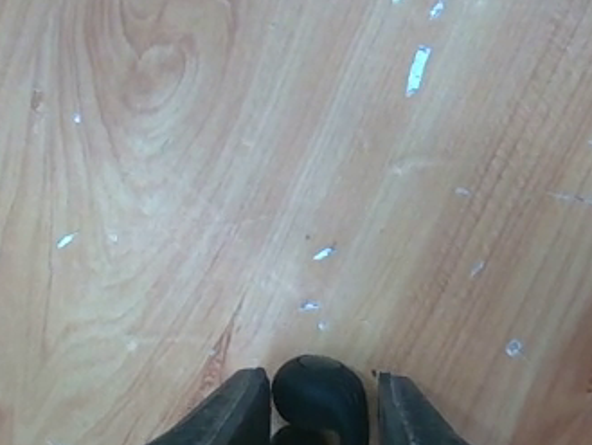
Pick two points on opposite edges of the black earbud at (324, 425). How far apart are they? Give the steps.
Real size ≈ 1.6 cm
Endpoints: (287, 425), (367, 425)
Apparent size = 367 - 287 = 80 px
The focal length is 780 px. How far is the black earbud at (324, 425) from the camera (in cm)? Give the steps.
Distance from the camera = focal length · real size / apparent size = 780 · 1.6 / 80 = 15.6 cm
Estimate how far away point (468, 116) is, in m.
0.14
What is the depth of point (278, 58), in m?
0.14
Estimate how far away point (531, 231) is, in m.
0.14
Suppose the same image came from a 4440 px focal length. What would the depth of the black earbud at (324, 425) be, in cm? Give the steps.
Distance from the camera = focal length · real size / apparent size = 4440 · 1.6 / 80 = 88.8 cm
